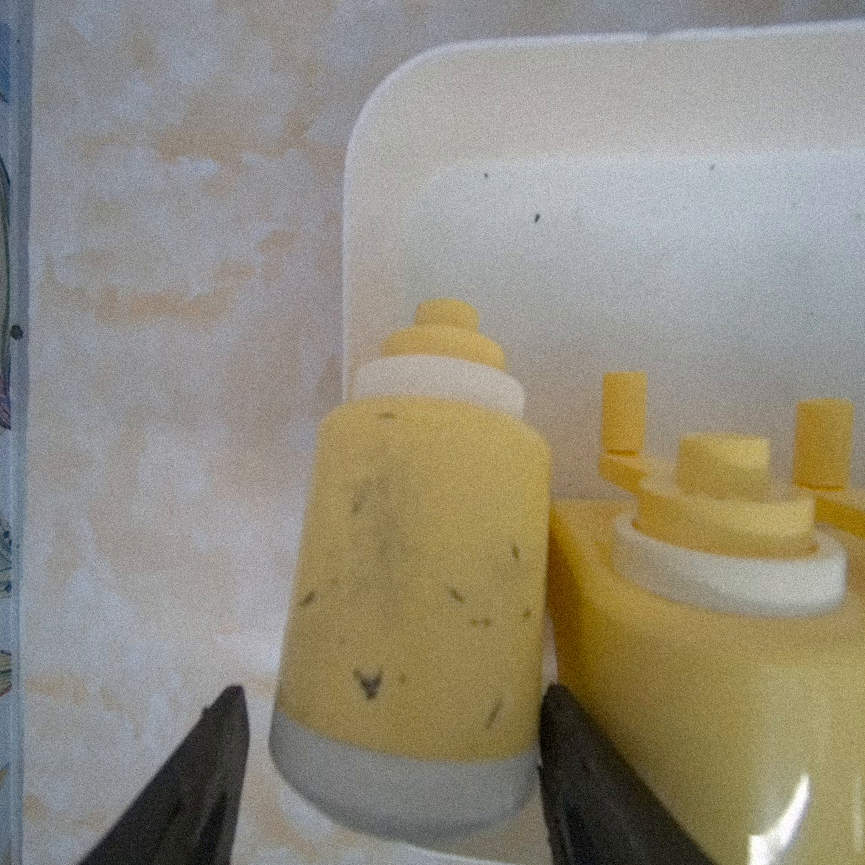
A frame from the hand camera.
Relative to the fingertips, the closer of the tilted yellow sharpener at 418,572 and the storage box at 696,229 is the tilted yellow sharpener.
